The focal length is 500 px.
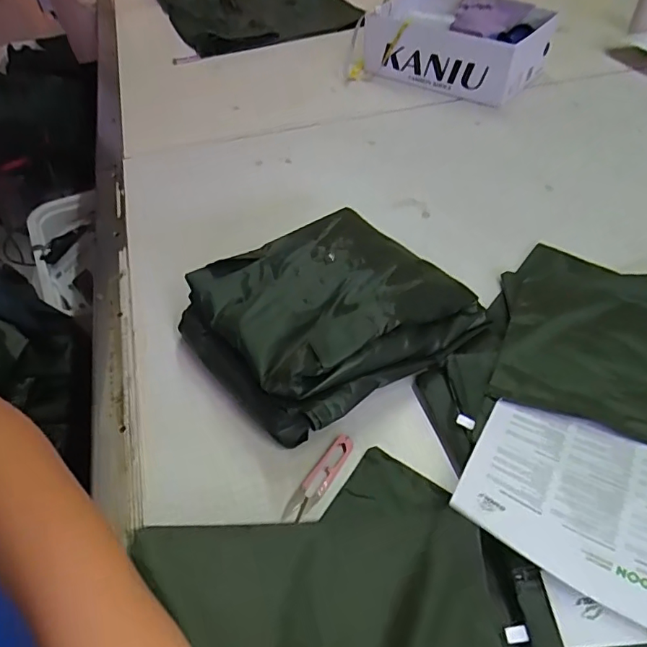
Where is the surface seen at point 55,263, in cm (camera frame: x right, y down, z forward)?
(-74.5, -16.8, 140.2)

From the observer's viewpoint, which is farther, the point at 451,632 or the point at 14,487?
the point at 451,632

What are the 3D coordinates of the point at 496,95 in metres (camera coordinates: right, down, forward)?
(0.382, -0.503, 1.111)

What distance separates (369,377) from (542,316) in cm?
25.3

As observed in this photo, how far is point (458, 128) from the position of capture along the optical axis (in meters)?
1.047

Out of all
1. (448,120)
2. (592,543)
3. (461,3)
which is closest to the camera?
(592,543)

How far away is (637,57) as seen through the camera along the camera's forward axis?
1376 millimetres

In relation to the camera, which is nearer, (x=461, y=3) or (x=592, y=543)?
(x=592, y=543)

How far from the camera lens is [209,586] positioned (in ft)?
1.089

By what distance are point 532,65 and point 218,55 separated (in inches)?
31.31

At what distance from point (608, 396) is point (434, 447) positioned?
19.6 cm

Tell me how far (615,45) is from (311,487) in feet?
4.957

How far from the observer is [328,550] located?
359 mm

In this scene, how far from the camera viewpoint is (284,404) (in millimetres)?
487

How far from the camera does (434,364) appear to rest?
0.567 m

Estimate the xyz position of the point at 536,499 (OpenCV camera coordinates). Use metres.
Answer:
(0.190, 0.157, 0.449)

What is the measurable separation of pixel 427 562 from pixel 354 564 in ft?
0.189

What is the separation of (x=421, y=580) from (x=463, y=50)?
1.142 meters

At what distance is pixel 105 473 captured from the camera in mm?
510

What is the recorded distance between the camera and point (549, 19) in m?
1.161

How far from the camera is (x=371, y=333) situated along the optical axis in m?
0.511

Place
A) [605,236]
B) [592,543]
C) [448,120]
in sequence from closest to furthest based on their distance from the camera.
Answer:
[592,543] → [605,236] → [448,120]
